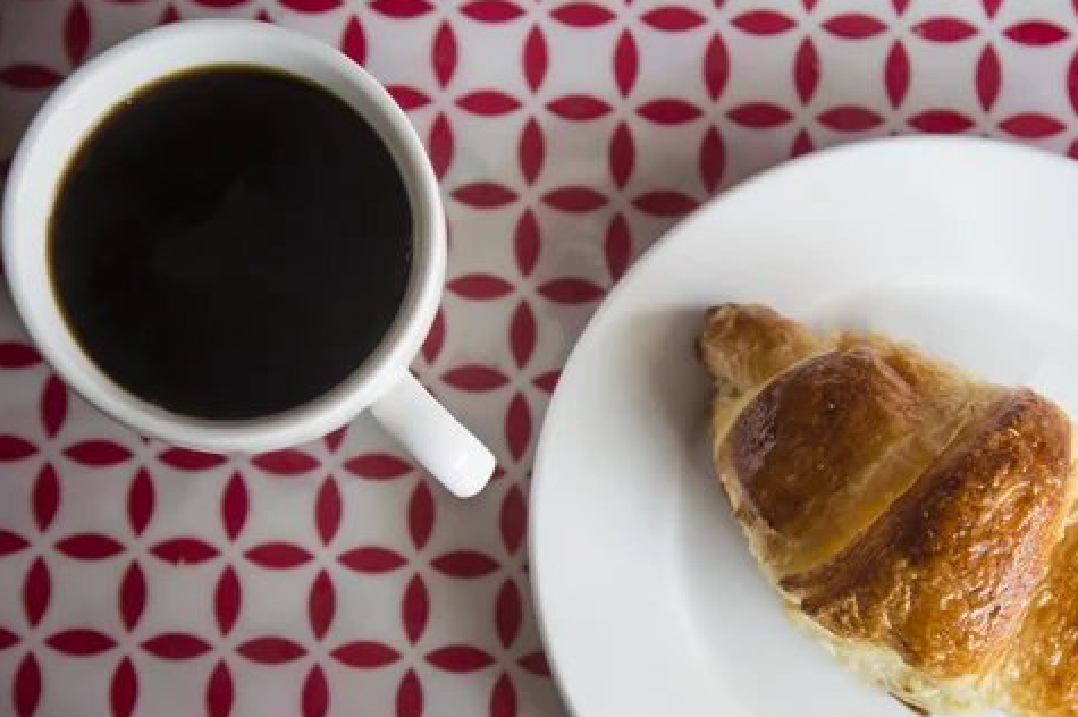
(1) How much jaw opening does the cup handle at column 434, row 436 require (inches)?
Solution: about 0.4 inches
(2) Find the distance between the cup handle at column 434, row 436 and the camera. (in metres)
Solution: about 0.361 metres
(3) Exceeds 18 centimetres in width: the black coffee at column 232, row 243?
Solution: no
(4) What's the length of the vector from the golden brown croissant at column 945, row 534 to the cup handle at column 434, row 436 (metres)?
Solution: about 0.109 metres
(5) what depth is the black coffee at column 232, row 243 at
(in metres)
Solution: about 0.360 metres
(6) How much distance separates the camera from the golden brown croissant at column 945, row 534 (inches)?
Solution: about 14.6 inches
